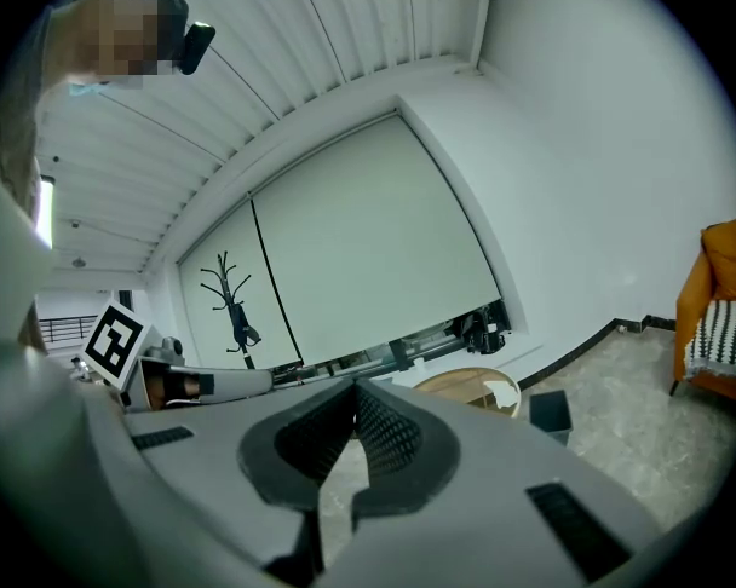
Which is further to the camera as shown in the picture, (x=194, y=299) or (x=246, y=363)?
(x=194, y=299)

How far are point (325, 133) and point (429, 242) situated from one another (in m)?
1.423

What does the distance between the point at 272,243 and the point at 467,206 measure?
170.7 centimetres

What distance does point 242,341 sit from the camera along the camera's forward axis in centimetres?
107.6

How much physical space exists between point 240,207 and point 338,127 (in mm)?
1348

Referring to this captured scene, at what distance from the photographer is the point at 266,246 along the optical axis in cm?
159.8

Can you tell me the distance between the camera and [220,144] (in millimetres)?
1166

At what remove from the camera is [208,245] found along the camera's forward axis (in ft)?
5.883

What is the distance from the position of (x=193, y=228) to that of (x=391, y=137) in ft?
8.196

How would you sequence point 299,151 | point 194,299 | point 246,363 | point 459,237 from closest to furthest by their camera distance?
point 246,363 → point 459,237 → point 299,151 → point 194,299

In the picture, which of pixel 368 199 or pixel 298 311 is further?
pixel 298 311

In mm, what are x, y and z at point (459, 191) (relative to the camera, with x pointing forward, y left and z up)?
(1209, -702, 773)

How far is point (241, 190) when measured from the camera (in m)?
1.569

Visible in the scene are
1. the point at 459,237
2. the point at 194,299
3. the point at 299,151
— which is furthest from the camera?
the point at 194,299

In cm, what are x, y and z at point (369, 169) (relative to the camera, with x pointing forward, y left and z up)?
(138.0, -2.4, 105.8)

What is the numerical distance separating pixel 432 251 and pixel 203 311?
8.794ft

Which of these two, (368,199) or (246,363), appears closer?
(246,363)

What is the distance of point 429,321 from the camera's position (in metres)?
1.331

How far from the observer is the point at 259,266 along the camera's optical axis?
5.308 feet

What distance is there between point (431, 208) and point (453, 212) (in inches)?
6.77

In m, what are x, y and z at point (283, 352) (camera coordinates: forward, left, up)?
(1.590, 0.793, -0.561)

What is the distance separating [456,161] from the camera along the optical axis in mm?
1067

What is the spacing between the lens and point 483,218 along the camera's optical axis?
42.66 inches
